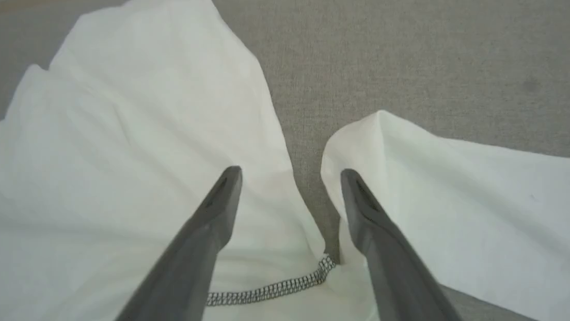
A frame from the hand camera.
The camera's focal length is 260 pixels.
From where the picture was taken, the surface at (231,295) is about 15.9 cm away.
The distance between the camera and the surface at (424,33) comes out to 20.1 cm.
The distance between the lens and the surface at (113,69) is 18.5 cm.
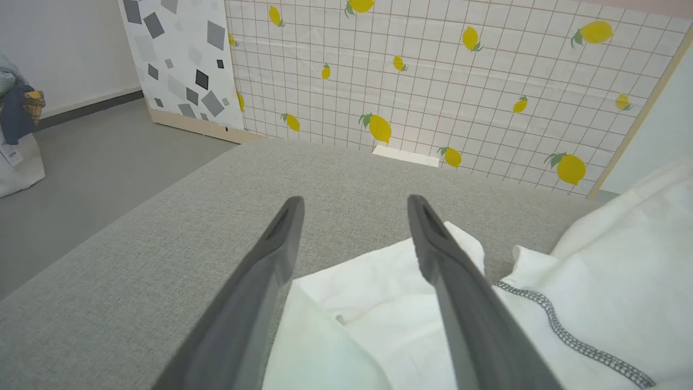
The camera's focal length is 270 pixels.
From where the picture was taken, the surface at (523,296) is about 17.7 cm away.
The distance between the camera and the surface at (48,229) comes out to 72.5 cm.
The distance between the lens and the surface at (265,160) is 39.3 cm.
